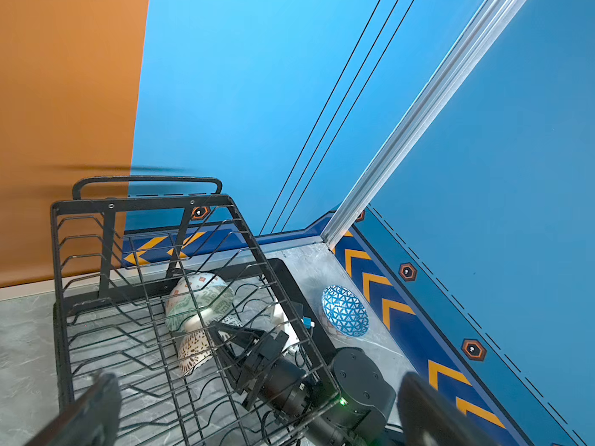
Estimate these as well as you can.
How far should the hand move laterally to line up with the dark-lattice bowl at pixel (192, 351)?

Estimate: 9.3 cm to the left.

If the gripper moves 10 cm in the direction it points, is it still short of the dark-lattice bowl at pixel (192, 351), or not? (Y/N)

Y.

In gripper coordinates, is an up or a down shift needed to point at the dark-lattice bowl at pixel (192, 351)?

Move down.

